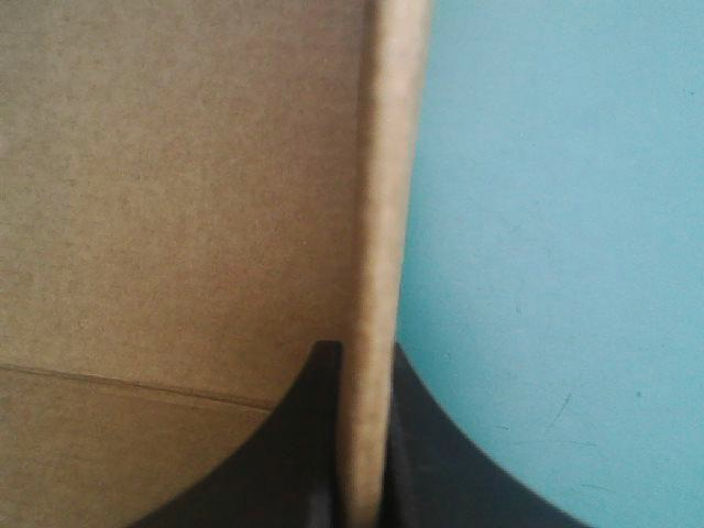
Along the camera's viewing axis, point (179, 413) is 0.19 m out.
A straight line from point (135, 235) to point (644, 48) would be 0.29 m long.
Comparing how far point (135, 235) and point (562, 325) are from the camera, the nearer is point (135, 235).
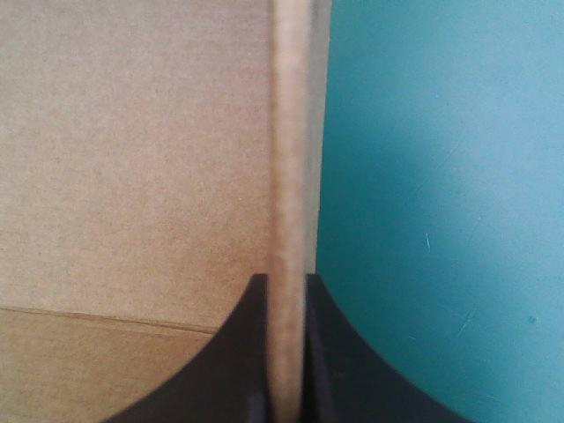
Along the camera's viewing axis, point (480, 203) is 0.29 m out.
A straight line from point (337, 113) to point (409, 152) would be 0.06 m long.
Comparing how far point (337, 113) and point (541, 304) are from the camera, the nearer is point (541, 304).
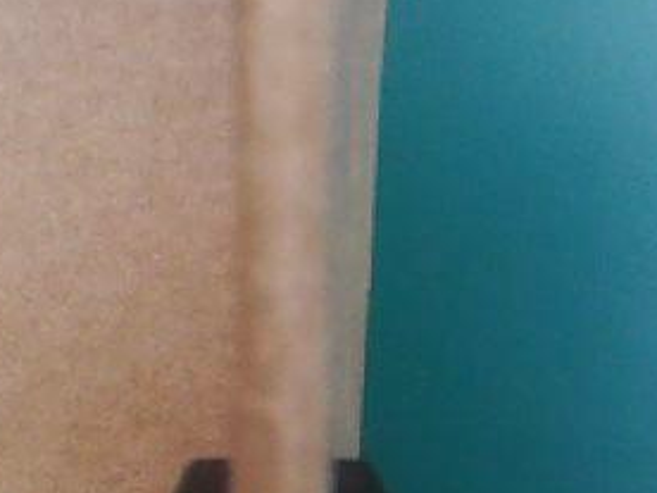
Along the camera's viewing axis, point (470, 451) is 0.31 m out.
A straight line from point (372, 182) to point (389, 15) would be 0.05 m long.
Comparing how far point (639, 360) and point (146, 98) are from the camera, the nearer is point (146, 98).
